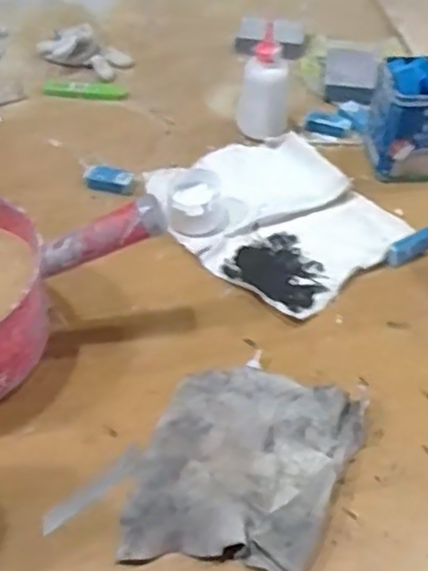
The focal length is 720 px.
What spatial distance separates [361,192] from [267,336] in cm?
24.0

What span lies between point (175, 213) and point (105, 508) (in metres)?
0.327

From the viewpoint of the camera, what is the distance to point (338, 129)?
2.995 ft

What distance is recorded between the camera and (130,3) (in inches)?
44.85

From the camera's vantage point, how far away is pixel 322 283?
0.743m

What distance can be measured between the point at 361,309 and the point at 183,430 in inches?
8.74

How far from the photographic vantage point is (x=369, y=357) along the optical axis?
26.45 inches

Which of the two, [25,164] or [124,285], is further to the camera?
[25,164]

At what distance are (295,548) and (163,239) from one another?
14.33 inches

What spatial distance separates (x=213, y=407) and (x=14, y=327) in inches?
7.12

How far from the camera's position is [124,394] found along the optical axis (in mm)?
655

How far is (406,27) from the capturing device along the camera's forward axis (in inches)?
42.42

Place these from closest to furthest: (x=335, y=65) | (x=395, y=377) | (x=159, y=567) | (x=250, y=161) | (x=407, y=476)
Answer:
(x=159, y=567)
(x=407, y=476)
(x=395, y=377)
(x=250, y=161)
(x=335, y=65)

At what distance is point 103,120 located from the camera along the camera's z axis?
3.067ft

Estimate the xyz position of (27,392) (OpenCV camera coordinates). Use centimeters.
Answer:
(-16.9, 9.7, 64.9)

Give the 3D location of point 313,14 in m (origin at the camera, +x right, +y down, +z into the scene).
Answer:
(0.154, -0.418, 1.112)

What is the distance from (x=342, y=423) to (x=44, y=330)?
11.17 inches

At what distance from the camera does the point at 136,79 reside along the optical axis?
1007 mm

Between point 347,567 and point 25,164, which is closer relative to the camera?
point 347,567

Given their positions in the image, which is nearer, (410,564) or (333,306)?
(410,564)

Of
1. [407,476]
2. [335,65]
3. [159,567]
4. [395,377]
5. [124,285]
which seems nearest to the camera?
[159,567]

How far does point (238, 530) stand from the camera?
0.538 m

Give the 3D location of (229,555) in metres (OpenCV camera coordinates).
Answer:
(0.012, 0.206, 0.539)
